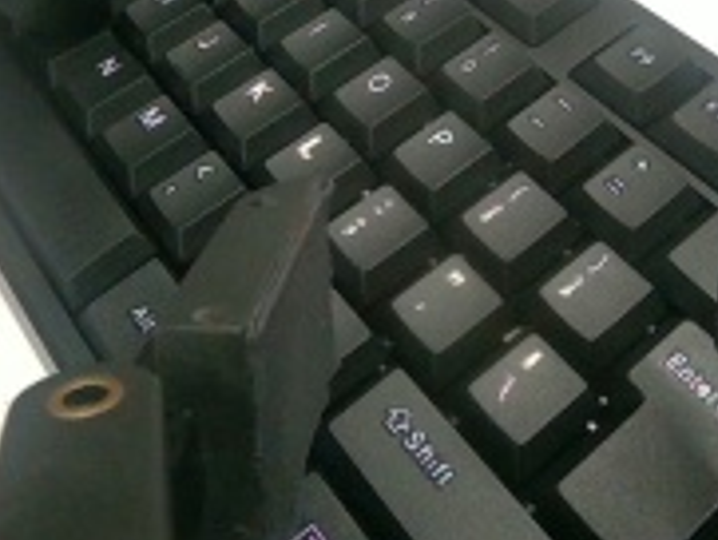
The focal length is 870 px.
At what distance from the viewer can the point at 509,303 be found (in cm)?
13.7

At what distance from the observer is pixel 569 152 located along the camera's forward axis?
14.6cm

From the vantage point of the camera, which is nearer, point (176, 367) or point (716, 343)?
point (176, 367)

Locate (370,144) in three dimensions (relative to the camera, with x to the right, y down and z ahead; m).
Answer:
(0.002, -0.023, 0.156)

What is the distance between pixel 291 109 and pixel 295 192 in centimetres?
7.1

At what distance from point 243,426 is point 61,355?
0.087 metres

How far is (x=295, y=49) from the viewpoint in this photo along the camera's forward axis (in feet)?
0.557

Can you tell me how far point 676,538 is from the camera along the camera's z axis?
114 millimetres

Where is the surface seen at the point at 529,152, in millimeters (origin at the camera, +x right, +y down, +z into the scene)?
(30, -21, 148)

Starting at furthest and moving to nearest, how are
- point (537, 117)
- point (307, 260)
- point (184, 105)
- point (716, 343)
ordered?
point (184, 105)
point (537, 117)
point (716, 343)
point (307, 260)

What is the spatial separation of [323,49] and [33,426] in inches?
4.56

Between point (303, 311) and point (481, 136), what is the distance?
81 mm

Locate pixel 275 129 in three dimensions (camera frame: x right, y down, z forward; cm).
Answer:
(-1.5, -2.7, 16.2)

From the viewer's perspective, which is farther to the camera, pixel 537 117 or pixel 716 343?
pixel 537 117

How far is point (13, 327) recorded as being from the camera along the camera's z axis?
173 mm

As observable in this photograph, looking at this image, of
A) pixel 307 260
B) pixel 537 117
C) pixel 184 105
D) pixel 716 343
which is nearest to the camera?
pixel 307 260

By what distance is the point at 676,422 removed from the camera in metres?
0.121

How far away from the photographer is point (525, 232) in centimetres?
13.9

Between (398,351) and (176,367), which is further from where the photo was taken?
(398,351)

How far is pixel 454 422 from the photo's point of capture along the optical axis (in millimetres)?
132

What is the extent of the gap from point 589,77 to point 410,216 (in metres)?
0.045

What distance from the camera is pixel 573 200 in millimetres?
144

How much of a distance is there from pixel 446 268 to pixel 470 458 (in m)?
0.031
